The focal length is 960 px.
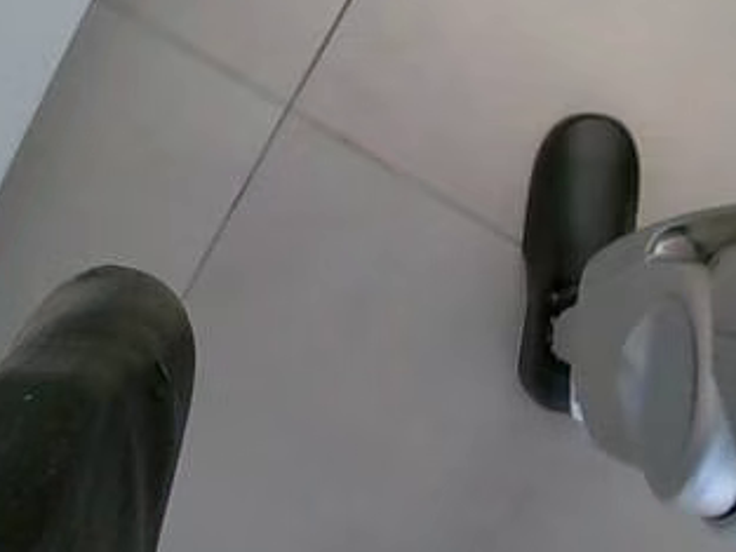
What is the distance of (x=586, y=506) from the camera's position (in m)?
0.647

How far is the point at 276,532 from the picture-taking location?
2.201 feet

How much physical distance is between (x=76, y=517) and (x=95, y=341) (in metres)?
0.020

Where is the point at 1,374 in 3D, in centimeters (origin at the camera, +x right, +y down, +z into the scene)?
(-2.9, 0.8, 7.9)

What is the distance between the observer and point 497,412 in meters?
0.645

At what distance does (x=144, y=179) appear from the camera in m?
0.644

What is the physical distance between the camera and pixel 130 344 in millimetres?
86

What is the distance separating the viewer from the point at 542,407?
642 millimetres

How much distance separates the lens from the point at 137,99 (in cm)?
63.5

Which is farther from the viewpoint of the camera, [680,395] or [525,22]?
[525,22]

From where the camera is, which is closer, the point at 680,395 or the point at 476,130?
the point at 680,395

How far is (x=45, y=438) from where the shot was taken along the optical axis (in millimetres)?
70

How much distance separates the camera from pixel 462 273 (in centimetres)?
63.3

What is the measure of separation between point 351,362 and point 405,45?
0.694 ft

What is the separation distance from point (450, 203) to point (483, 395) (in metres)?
0.132

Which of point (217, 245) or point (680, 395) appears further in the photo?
point (217, 245)

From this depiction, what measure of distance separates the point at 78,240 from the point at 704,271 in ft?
1.505

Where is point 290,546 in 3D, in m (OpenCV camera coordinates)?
(-0.053, 0.189, 0.671)

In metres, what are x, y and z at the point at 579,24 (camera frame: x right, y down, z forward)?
(0.134, -0.159, 0.602)

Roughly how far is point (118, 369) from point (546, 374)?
0.552 m

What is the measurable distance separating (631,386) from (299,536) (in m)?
0.386
